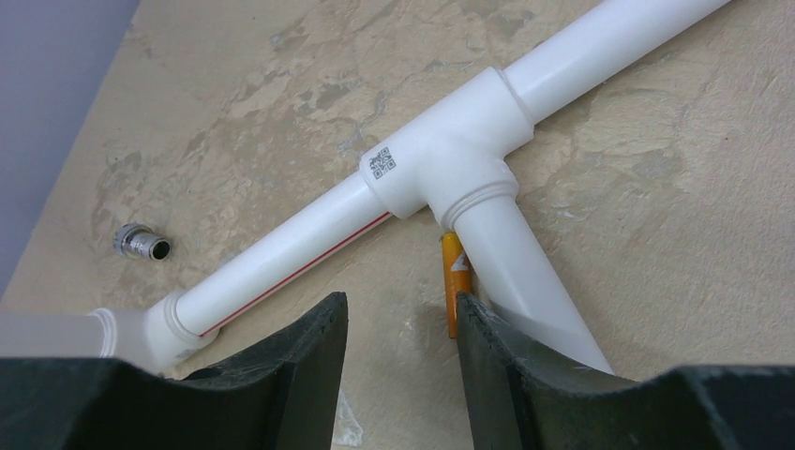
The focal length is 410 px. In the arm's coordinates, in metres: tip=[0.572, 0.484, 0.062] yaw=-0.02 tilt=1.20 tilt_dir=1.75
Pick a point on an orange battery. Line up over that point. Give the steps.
Orange battery: pixel (454, 257)
Where the gripper would land: (433, 313)
Error right in the image ≈ 0.015 m
Error up in the image ≈ 0.019 m
Image right, in the arm's axes = (cos(yaw), sin(yaw)) = (cos(-0.02), sin(-0.02)) = (1.000, -0.020)
Image up, in the arm's axes = (-sin(yaw), cos(yaw)) = (0.020, 1.000)
Move = error right × image right + error up × image up = 0.015 × (1.000, -0.020) + 0.019 × (0.020, 1.000) = (0.015, 0.019) m
Target = tip + move = (0.572, 0.484) + (0.015, 0.019) = (0.587, 0.503) m
Length of the move = √(0.015² + 0.019²) = 0.024 m
Lined up already (within 0.02 m)? 0.024 ≥ 0.02, so no
